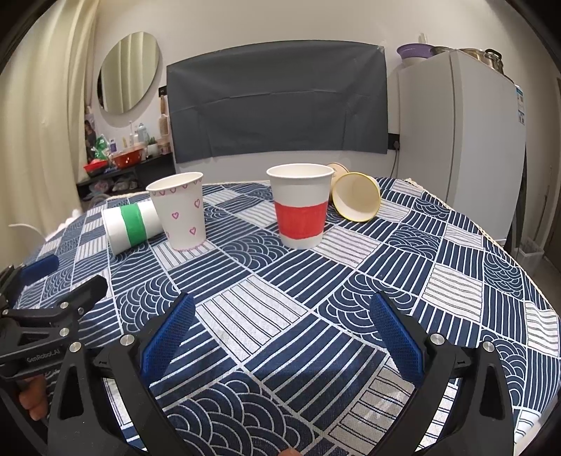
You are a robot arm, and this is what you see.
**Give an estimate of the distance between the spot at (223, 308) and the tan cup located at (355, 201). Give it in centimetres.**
roughly 24.3 cm

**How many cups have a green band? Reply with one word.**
One

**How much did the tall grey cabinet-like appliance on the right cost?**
Can't tell from the photo.

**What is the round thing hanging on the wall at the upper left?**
It is a mirror.

